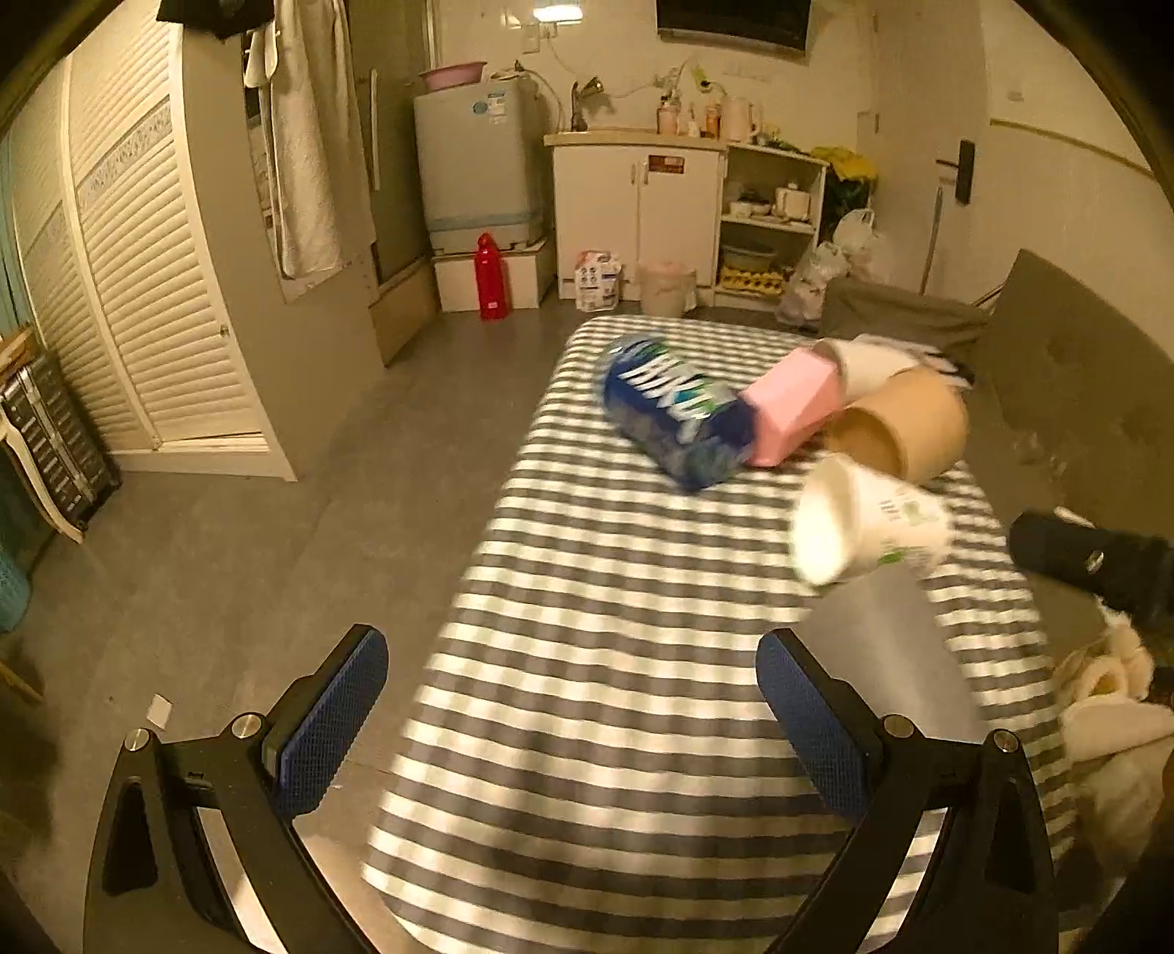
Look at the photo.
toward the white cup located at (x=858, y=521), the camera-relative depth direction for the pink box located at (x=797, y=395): closer
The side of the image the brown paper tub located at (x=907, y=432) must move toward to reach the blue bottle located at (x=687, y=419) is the left.
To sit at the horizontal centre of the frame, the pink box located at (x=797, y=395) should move left.
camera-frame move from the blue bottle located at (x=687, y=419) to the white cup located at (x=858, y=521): 2.9 inches right, 2.2 inches down and 2.5 inches back
